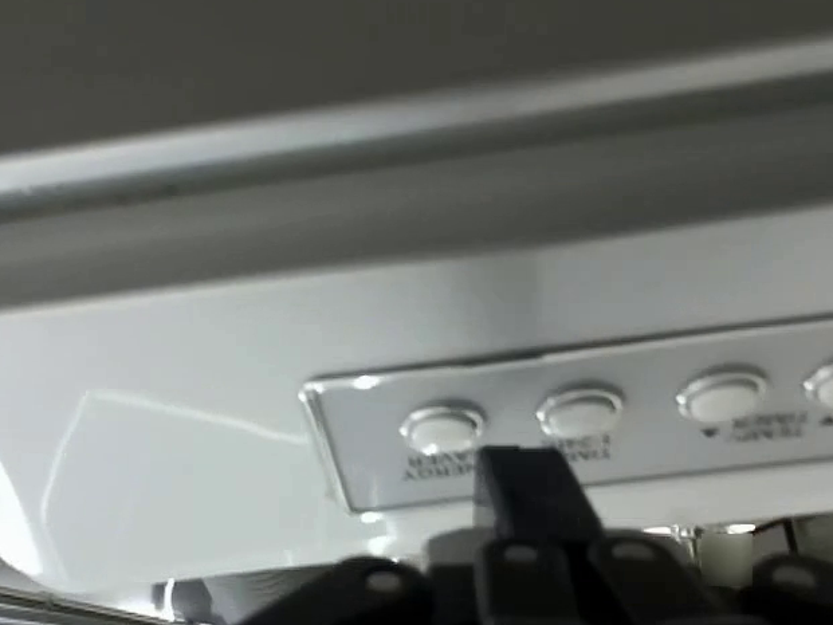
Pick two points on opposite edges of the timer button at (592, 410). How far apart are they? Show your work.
Physical size ≈ 1.5 cm
Endpoints: (539, 420), (622, 406)
Size in the image = √((622 − 539)² + (420 − 406)²) = 84 px
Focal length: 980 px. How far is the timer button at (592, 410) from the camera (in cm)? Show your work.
Depth = focal length × physical size / size in the image = 980 × 1.5 / 84 = 17.5 cm
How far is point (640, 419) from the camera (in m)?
0.19
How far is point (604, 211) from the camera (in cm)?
15.0
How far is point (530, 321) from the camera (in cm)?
16.4
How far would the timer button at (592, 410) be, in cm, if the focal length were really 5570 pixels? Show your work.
Depth = focal length × physical size / size in the image = 5570 × 1.5 / 84 = 99.5 cm
